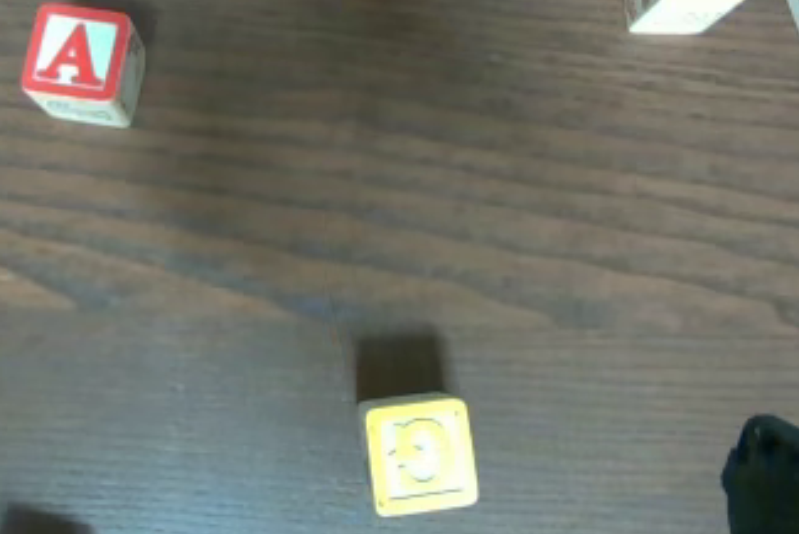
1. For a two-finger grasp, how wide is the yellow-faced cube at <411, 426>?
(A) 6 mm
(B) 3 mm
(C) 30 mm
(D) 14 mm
C
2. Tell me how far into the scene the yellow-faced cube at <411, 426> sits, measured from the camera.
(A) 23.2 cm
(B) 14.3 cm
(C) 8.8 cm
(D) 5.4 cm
A
